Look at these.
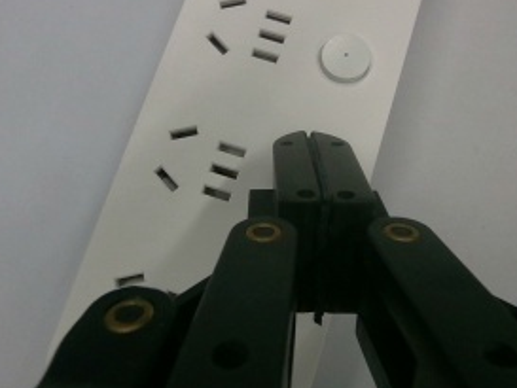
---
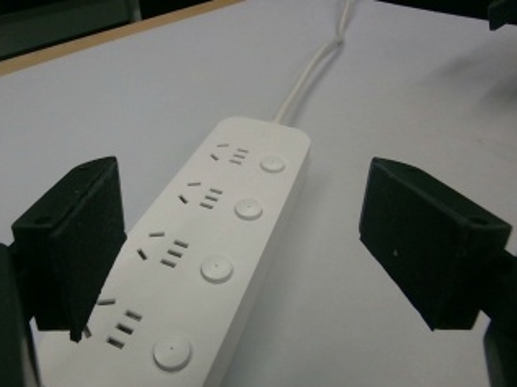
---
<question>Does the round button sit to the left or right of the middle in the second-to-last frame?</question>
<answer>right</answer>
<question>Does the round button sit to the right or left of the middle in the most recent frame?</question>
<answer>left</answer>
